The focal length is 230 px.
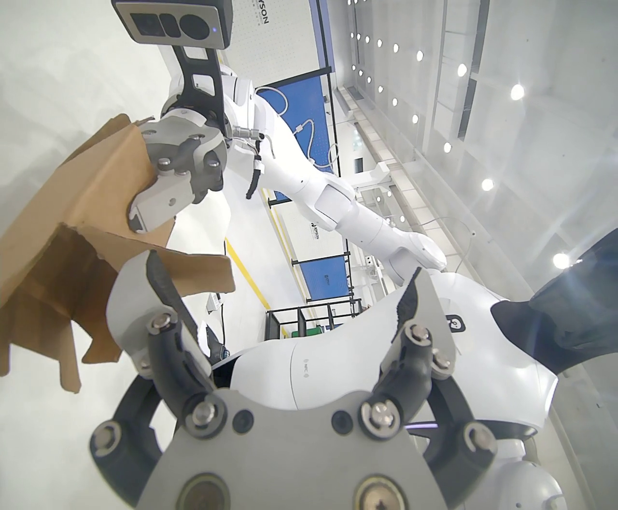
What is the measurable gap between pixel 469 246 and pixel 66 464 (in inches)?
209.13

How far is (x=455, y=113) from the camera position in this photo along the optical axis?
385.3cm

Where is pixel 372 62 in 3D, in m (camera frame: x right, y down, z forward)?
(1.945, -4.991, 5.617)

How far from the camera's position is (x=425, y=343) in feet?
0.255

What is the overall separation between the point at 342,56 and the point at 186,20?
303.97 inches

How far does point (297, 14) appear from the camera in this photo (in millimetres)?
2051

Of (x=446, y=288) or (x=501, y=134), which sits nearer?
(x=446, y=288)

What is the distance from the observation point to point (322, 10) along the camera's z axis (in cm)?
214.5

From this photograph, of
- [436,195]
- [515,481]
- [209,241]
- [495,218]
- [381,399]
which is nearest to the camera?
[381,399]

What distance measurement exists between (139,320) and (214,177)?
128 mm

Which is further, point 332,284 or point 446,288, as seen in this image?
point 332,284

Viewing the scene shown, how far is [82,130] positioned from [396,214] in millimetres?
5980

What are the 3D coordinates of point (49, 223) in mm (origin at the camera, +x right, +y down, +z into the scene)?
(-105, -15, 92)

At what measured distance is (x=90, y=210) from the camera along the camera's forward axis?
10.1cm

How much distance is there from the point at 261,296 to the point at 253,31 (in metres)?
2.703

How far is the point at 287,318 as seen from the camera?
3.071m

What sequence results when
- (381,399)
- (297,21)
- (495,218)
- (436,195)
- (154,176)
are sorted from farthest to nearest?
(436,195), (495,218), (297,21), (154,176), (381,399)

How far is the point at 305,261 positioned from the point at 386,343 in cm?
376.2

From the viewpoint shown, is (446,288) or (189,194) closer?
(189,194)

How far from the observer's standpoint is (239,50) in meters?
2.276

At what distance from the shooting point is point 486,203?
373.7cm

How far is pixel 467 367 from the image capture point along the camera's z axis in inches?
12.95

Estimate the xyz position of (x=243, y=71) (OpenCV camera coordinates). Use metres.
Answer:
(-0.568, -2.032, 2.422)
